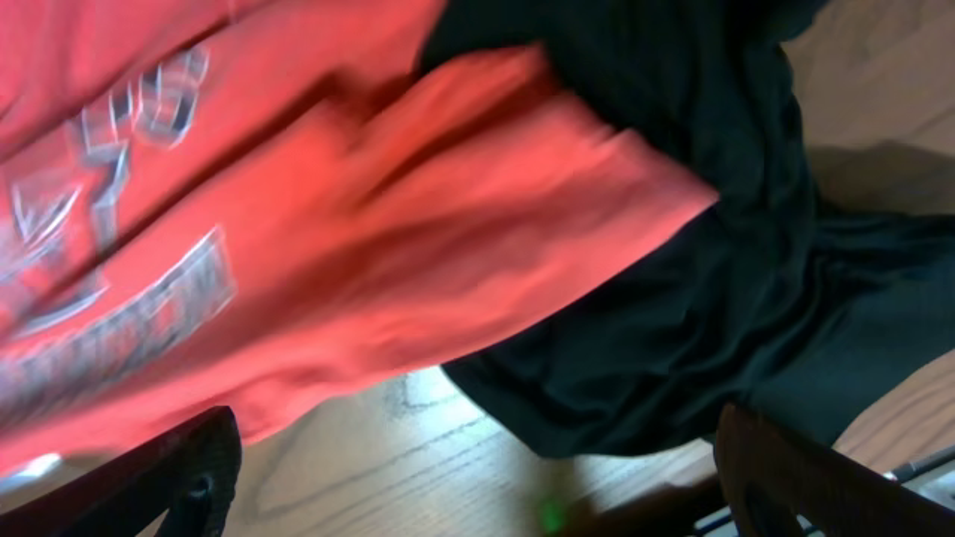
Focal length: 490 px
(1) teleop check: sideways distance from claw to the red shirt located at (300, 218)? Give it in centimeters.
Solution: 10.0 centimeters to the left
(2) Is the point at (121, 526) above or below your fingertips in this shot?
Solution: Below
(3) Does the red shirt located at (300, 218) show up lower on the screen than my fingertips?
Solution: No
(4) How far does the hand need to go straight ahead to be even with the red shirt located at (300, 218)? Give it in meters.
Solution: Around 0.190 meters
